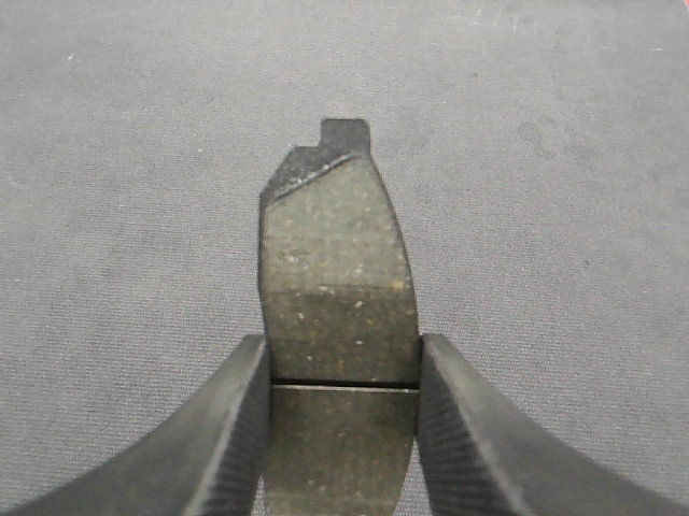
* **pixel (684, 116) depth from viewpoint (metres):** 0.474
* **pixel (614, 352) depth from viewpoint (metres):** 0.343
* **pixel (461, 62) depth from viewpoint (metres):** 0.514
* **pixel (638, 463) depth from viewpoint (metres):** 0.304
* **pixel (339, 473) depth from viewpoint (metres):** 0.122
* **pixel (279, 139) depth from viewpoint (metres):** 0.449
